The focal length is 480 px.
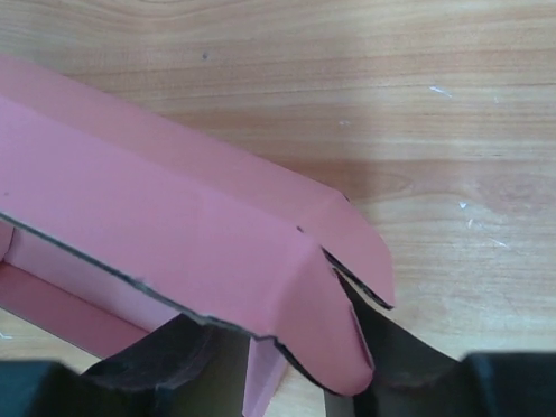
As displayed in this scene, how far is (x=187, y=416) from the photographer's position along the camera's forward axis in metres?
0.065

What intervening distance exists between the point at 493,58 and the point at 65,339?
189mm

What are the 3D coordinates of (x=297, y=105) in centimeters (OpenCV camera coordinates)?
(0.7, -3.7, 17.4)

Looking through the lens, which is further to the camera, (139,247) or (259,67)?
(259,67)

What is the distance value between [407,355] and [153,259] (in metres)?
0.045

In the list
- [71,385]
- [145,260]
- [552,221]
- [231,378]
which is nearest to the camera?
[71,385]

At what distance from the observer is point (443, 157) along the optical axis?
16.5cm

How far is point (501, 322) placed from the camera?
0.538 ft

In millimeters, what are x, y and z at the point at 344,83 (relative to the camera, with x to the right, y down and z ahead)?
(24, -44, 170)

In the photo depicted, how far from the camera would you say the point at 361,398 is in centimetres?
7.1

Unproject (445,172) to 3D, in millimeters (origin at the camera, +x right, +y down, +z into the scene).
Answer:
(58, -12, 165)

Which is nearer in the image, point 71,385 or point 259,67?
point 71,385

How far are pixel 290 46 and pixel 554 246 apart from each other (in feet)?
0.374

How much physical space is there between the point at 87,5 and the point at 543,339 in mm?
207

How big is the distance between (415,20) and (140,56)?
101 mm

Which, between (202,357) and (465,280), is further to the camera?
(465,280)

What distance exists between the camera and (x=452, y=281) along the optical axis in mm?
166

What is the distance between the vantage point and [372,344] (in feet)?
0.285

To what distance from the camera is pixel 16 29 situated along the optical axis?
0.195 meters

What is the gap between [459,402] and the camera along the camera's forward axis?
0.128 feet

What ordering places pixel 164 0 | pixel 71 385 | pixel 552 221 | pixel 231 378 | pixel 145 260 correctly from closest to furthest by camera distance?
pixel 71 385 < pixel 145 260 < pixel 231 378 < pixel 552 221 < pixel 164 0

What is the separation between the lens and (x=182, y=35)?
18.1 centimetres
